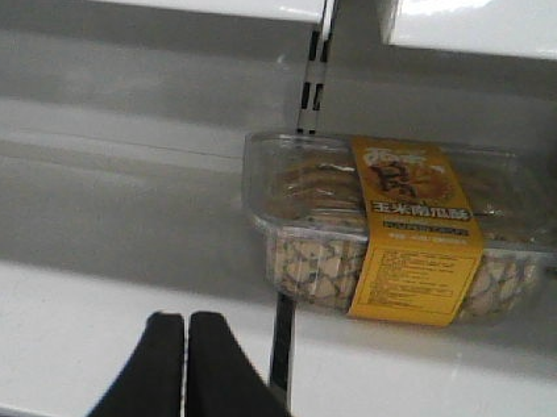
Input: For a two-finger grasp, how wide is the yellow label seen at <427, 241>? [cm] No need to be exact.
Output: 7 cm
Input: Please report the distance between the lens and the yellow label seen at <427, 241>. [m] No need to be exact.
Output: 0.43 m
